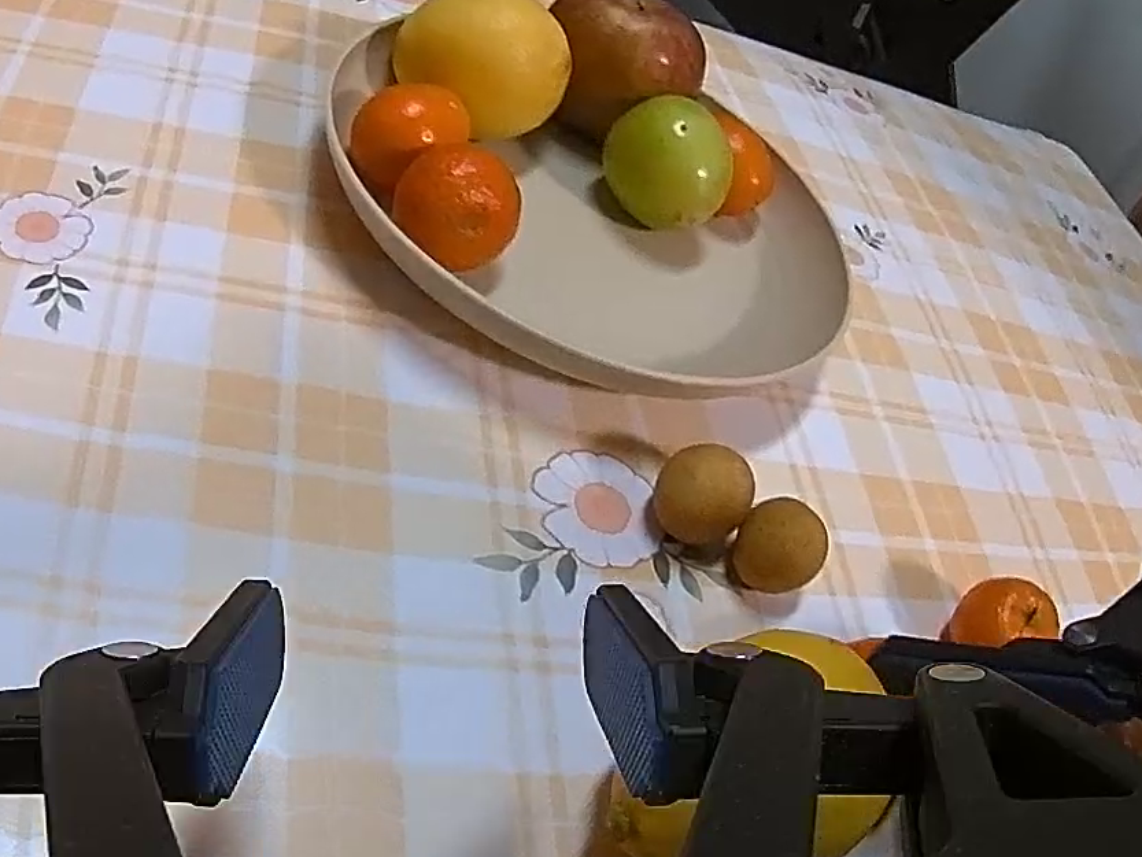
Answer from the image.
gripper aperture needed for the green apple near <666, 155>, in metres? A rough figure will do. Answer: 0.05 metres
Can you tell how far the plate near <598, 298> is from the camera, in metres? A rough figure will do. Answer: 0.33 metres
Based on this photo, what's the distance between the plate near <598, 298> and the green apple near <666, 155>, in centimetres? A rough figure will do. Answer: 6 centimetres
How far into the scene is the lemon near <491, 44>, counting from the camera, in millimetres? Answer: 333 millimetres
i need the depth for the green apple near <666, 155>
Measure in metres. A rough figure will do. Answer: 0.34 metres
